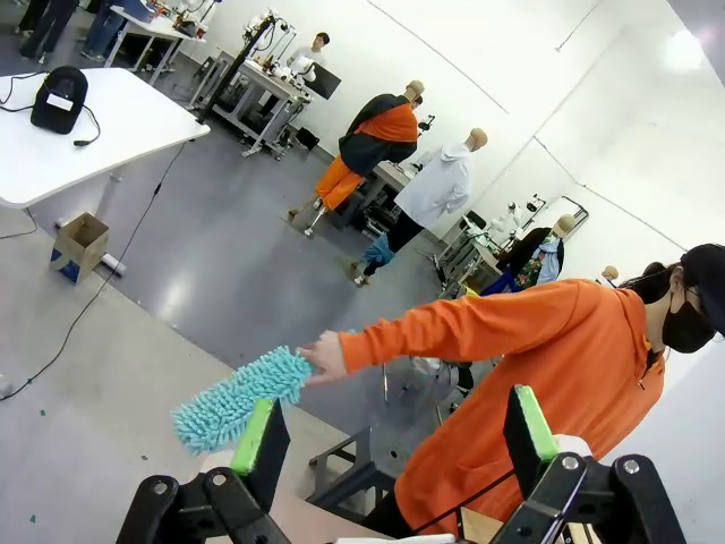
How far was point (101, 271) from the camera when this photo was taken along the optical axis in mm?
1857

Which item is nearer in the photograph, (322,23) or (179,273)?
(179,273)

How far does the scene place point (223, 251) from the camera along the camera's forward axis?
2.87 meters

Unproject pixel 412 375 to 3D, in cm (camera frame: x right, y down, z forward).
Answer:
(33.7, 67.0, 324.2)

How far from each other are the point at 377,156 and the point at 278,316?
1.78 metres

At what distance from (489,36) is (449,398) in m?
4.96

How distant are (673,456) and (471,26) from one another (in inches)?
225.34

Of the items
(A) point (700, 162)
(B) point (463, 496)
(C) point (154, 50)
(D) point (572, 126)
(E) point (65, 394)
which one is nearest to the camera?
(B) point (463, 496)

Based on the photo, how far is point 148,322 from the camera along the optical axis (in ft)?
6.18

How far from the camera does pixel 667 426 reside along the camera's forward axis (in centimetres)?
177.2

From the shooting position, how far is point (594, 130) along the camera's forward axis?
5025mm

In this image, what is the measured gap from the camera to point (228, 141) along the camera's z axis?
15.094ft

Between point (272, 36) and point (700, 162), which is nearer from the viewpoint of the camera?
point (700, 162)

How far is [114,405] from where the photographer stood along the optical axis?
1418 millimetres

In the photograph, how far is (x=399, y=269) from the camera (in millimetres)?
4962

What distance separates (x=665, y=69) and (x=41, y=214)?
6675mm

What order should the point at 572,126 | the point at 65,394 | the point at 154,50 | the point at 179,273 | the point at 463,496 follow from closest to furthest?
the point at 463,496
the point at 65,394
the point at 179,273
the point at 154,50
the point at 572,126

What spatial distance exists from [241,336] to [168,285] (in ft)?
1.76

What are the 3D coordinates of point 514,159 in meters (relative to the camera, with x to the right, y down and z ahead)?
(2.145, -1.992, 5.639)

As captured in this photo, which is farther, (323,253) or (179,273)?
(323,253)

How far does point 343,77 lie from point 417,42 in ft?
4.12

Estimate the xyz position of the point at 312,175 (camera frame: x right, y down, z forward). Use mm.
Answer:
(-837, -1665, 5589)

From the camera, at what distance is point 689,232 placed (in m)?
2.65
